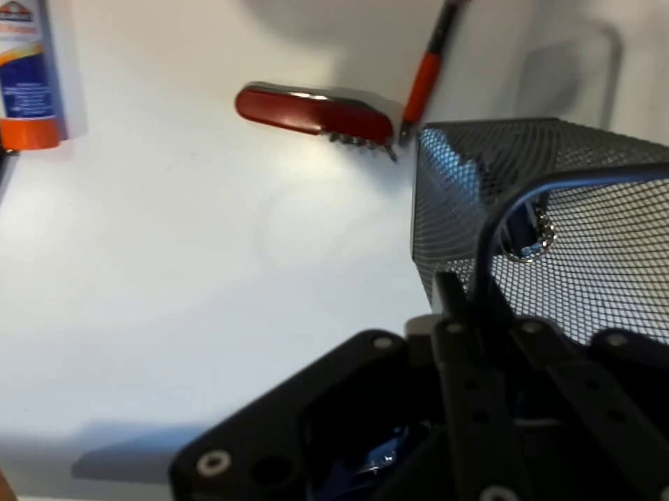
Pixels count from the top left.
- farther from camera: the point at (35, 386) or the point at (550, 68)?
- the point at (35, 386)
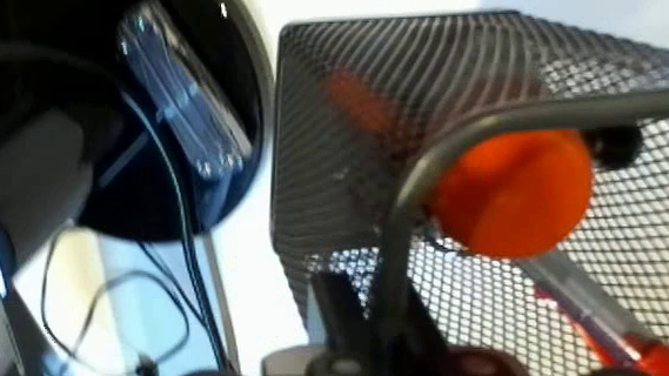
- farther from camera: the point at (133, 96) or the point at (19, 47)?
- the point at (133, 96)
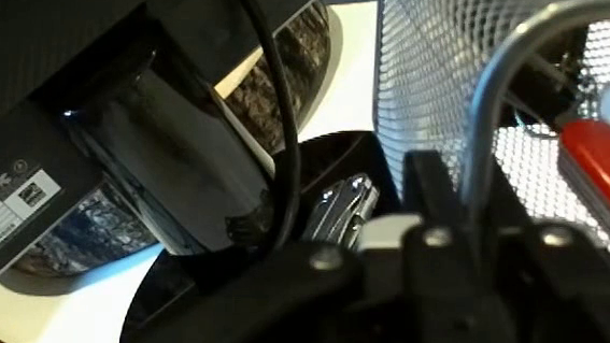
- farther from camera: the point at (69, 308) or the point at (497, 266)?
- the point at (69, 308)
